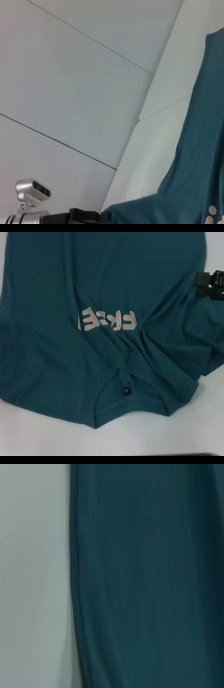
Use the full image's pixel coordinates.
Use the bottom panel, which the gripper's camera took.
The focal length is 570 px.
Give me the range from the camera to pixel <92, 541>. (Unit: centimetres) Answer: About 35.1 cm.
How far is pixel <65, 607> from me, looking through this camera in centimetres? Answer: The camera is 30.9 cm from pixel <65, 607>.
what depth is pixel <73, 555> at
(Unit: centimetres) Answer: Pixel <73, 555> sits about 33.2 cm away.
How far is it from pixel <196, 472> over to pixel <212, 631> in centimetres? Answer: Looks like 14.4 cm.
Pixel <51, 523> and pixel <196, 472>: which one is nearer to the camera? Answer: Pixel <51, 523>, it seems.
